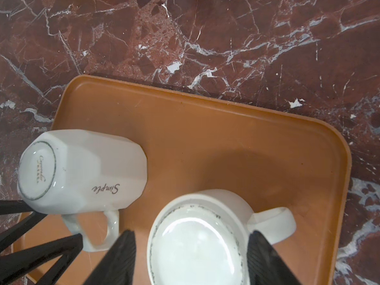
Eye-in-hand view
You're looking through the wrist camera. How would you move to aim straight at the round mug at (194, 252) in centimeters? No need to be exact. right by 1 centimetre, down by 6 centimetres
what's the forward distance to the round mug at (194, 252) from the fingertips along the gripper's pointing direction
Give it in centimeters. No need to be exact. roughly 4 centimetres
